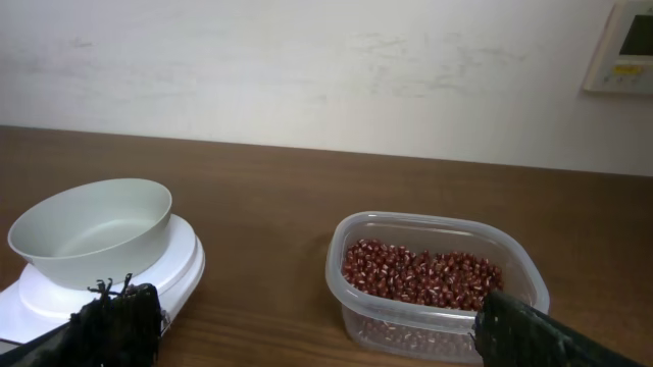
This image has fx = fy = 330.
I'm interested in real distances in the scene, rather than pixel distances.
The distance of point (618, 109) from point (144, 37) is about 0.81 metres.
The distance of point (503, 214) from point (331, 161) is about 0.28 metres.
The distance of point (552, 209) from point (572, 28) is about 0.27 metres.
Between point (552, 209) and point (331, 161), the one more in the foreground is point (552, 209).
